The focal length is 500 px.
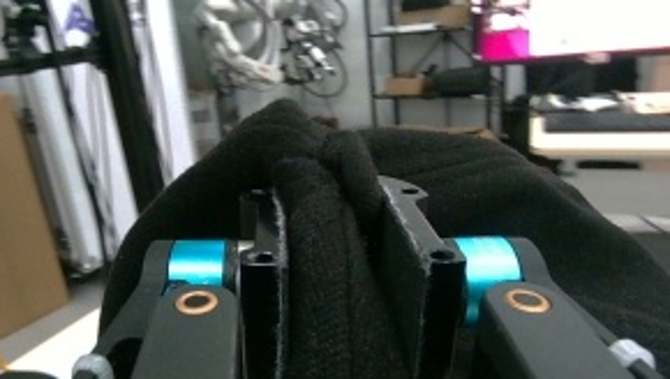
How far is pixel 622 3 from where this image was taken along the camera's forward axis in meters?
1.434

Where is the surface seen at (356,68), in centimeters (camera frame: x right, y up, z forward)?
(13.8, 82.0, 344.6)

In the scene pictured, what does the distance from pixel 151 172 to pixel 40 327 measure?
879 millimetres

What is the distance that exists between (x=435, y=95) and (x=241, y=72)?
114.7 centimetres

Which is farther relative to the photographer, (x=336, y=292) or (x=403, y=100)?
(x=403, y=100)

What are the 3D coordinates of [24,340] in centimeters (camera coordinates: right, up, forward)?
(-111.3, -54.4, 167.4)

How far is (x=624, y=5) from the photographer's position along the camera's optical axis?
143.6 cm

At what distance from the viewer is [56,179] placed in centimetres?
179.9

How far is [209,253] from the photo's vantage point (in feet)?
0.276

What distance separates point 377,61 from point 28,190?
7.735 ft

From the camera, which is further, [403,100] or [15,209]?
[403,100]

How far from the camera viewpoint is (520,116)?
2816 mm

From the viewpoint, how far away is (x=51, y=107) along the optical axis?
1731 mm

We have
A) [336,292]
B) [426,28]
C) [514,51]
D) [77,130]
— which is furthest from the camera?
[426,28]

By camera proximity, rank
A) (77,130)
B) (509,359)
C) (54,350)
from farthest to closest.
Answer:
(77,130)
(54,350)
(509,359)

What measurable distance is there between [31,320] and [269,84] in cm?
174.9

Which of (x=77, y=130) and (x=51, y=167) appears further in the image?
(x=51, y=167)

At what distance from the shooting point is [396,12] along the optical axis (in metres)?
3.268

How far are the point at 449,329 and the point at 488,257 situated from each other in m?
0.013

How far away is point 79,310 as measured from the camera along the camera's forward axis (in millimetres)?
1849

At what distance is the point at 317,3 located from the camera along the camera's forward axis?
133.17 inches

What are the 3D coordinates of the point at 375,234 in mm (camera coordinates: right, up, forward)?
(8, -9, 104)

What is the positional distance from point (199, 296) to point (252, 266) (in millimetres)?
11
